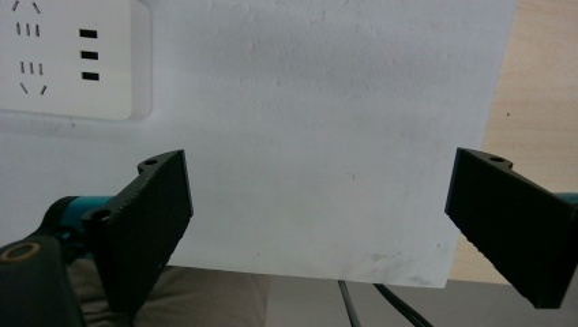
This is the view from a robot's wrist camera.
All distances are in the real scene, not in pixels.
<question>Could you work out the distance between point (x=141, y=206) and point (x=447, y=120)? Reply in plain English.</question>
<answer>Best guess: 23.4 centimetres.</answer>
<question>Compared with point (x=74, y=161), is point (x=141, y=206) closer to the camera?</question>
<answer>yes</answer>
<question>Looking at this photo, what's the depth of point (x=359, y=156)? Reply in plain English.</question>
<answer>24.1 centimetres or so.</answer>
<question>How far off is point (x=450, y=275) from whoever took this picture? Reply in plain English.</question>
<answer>It's about 27.4 centimetres away.</answer>
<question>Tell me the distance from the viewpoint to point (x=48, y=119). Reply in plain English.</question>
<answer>23.9 centimetres or so.</answer>
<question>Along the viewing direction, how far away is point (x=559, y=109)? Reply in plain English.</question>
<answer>24.2 centimetres or so.</answer>
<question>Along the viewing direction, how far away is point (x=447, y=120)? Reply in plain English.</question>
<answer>Roughly 23.4 centimetres.</answer>
